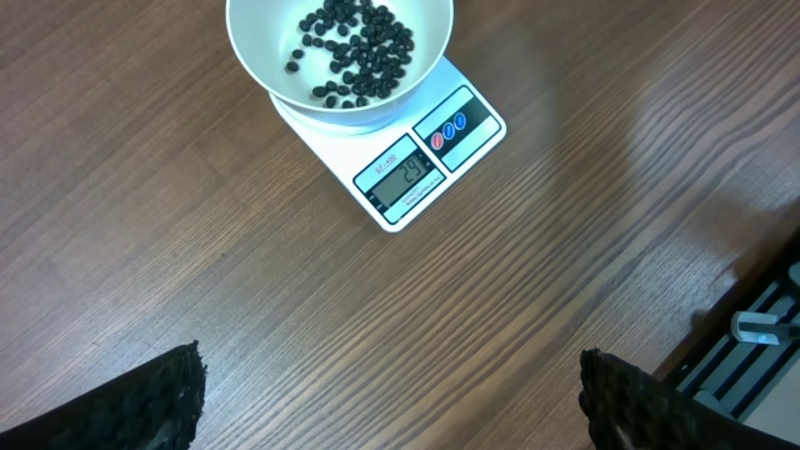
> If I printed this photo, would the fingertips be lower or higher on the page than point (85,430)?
Higher.
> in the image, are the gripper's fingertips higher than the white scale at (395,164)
No.
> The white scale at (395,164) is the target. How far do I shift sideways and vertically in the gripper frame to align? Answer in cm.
1cm left; 4cm down.
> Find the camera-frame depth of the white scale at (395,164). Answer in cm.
36cm.
